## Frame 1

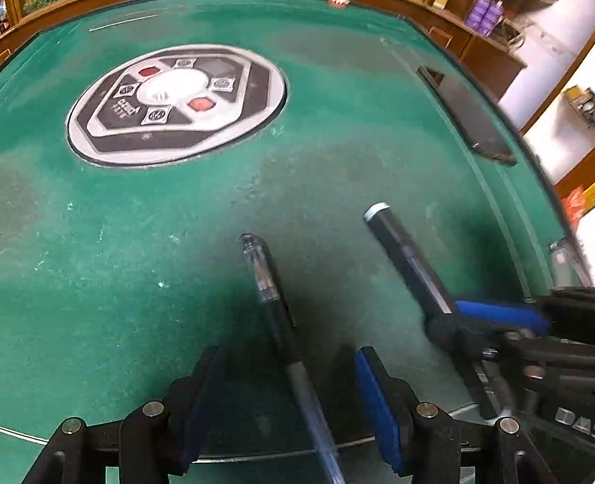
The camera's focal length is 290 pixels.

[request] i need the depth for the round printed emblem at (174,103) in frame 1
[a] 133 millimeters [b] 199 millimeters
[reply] b
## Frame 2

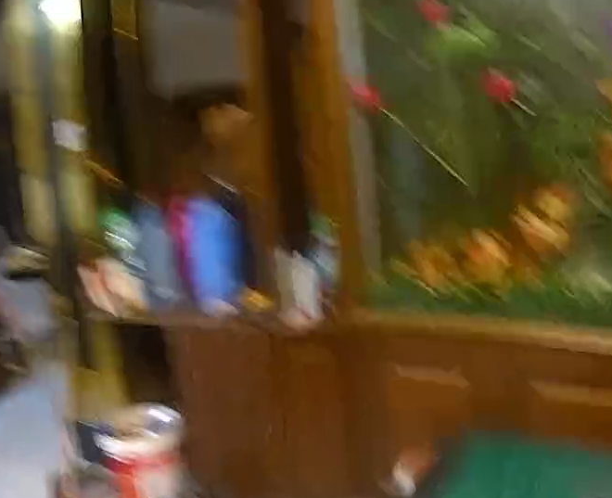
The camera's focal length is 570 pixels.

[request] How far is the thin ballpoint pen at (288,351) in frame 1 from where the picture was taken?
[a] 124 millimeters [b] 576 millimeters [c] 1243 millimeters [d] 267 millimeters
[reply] a
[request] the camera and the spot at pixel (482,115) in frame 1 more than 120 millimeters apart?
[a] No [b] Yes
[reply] b
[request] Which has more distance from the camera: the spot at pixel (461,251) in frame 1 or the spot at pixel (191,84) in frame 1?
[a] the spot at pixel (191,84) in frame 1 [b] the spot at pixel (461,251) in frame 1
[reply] a
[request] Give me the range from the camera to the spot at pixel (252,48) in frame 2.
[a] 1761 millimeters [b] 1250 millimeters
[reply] a
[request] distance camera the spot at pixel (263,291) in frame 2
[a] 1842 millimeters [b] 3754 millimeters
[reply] a
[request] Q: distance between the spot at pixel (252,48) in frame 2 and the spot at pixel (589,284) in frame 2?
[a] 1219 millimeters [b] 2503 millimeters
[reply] a
